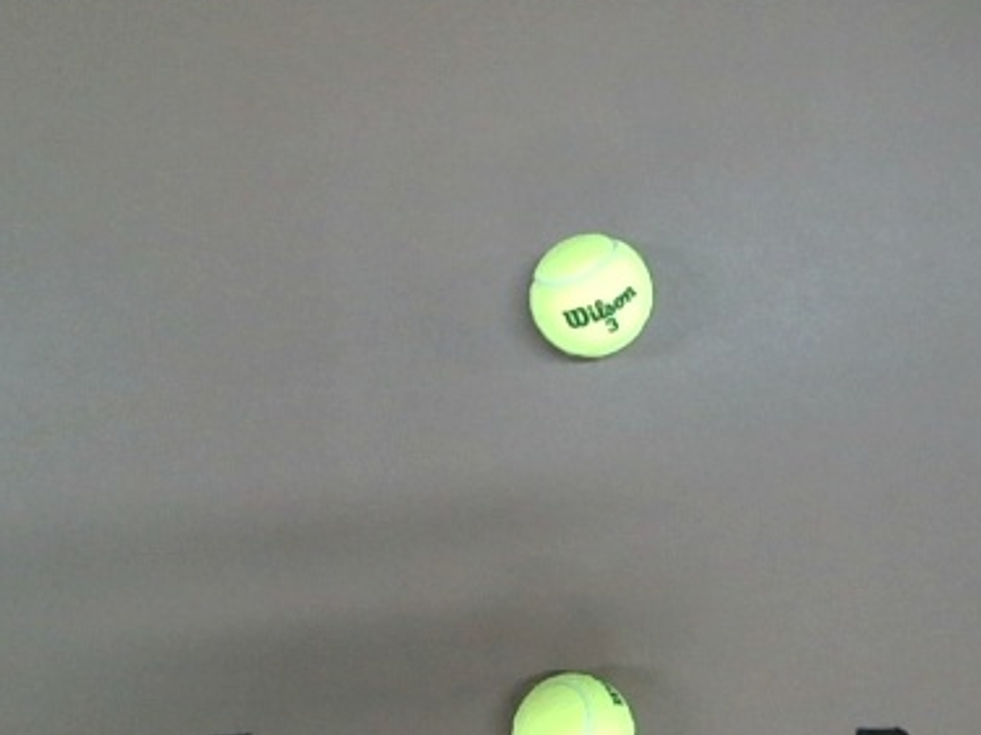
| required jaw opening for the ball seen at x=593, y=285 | 6.5 cm |
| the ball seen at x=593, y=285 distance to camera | 53.3 cm |
